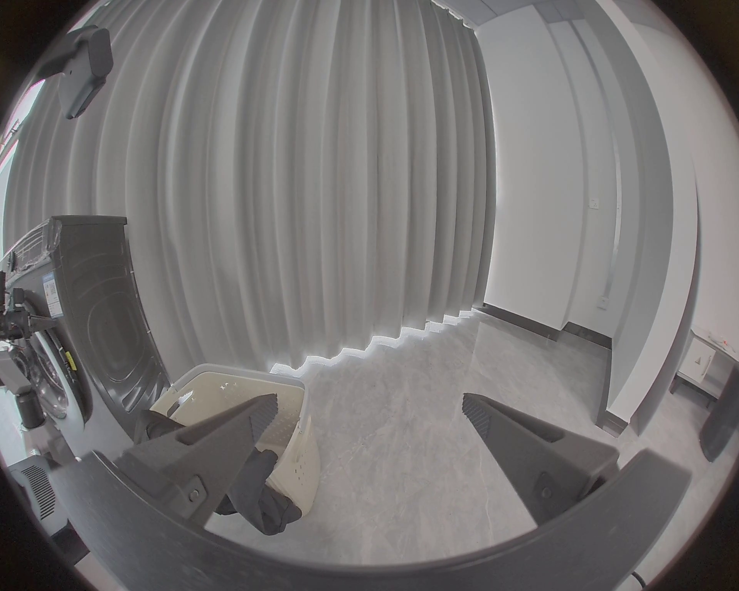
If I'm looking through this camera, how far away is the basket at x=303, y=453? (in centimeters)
About 34.1 cm.
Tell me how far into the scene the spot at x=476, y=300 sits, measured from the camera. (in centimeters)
The spot at x=476, y=300 sits about 168.1 cm away.
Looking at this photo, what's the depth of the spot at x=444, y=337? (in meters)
Looks like 1.315 m.
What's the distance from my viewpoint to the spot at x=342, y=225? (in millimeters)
Looks like 914 mm.
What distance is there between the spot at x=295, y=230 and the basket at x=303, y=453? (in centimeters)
It comes to 80.2 cm.
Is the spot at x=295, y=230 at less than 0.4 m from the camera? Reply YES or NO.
NO
